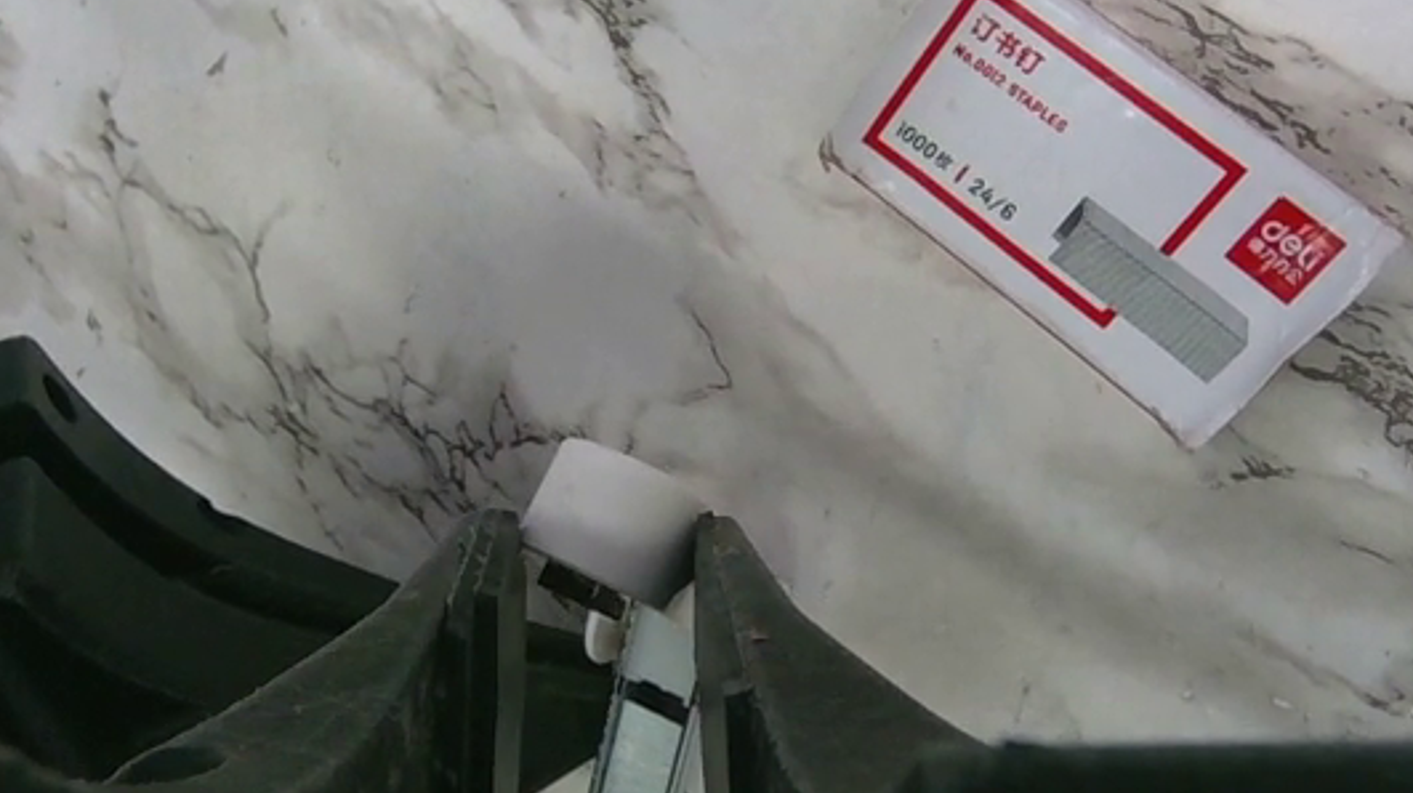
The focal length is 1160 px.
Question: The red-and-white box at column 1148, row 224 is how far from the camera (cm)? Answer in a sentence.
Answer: The depth of the red-and-white box at column 1148, row 224 is 15.1 centimeters.

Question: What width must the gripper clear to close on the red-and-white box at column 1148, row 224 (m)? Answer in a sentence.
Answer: The estimated width of the red-and-white box at column 1148, row 224 is 0.035 meters.

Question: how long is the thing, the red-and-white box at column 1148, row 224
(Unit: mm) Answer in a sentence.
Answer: At its longest, the red-and-white box at column 1148, row 224 measures roughly 66 millimeters.

